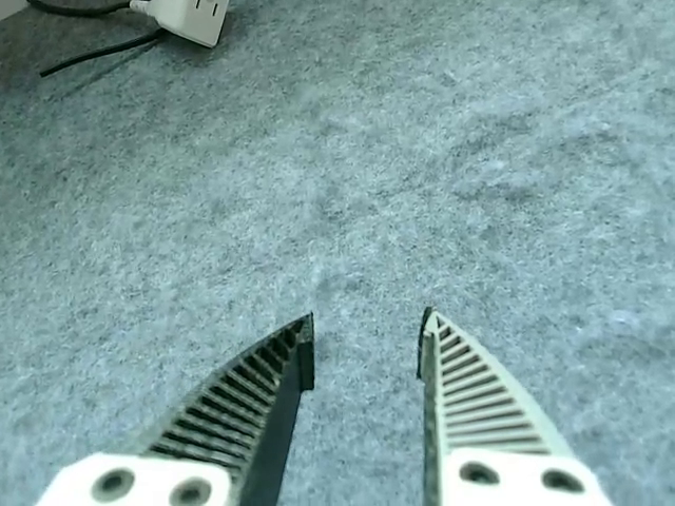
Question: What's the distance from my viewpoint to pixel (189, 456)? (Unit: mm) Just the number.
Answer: 82

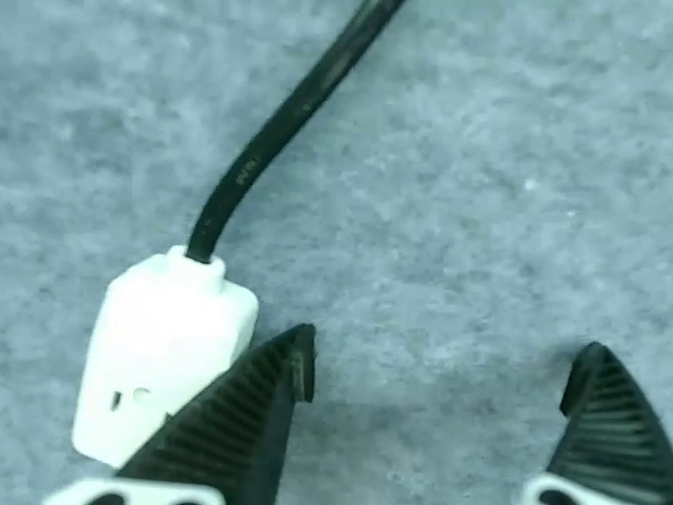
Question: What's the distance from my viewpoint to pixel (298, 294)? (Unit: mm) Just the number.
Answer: 119

